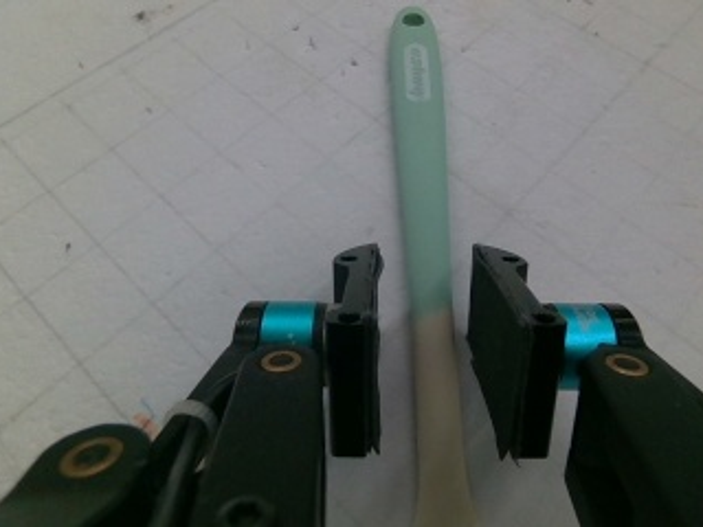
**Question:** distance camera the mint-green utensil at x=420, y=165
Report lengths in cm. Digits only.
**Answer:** 13.0

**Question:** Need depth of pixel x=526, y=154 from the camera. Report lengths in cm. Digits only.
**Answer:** 13.5

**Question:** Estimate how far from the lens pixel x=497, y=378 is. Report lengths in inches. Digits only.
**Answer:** 3.1

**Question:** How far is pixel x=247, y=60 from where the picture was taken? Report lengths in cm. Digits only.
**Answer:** 15.6

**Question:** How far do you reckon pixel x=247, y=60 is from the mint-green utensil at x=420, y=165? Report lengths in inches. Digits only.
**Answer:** 2.8

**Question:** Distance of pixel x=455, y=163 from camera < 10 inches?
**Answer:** Yes

